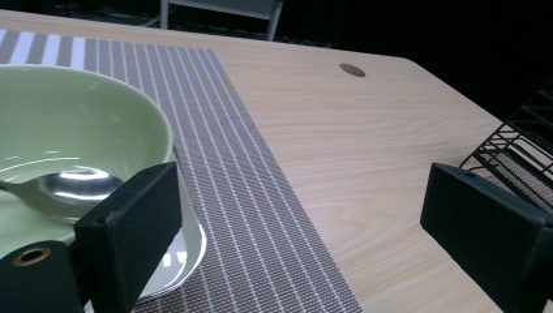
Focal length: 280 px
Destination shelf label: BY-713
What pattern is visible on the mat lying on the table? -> Light stripes on a woven surface
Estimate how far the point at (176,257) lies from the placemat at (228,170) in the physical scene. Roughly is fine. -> 9cm
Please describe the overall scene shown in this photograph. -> A pale wooden table is seen from between two dark gripper fingers. On the left, a light green bowl holding a metal spoon rests on a striped woven mat, and part of a black wire item is visible at the right edge. The background beyond the table is mostly dark.
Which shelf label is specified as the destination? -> BY-713
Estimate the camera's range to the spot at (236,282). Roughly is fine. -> 17cm
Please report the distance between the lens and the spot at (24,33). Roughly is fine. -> 30cm
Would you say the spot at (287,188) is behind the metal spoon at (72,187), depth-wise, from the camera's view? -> yes
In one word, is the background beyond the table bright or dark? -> Dark
